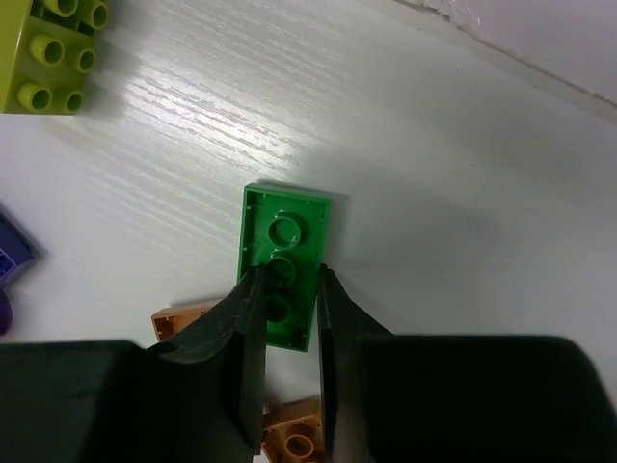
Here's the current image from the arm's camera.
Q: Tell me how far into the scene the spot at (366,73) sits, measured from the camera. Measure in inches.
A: About 5in.
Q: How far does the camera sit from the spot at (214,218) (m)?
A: About 0.15m.
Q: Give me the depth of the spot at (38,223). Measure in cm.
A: About 16cm.
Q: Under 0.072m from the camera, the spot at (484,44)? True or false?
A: False.
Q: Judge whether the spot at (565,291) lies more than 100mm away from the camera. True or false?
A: True.
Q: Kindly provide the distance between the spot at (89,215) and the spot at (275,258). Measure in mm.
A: About 86mm.
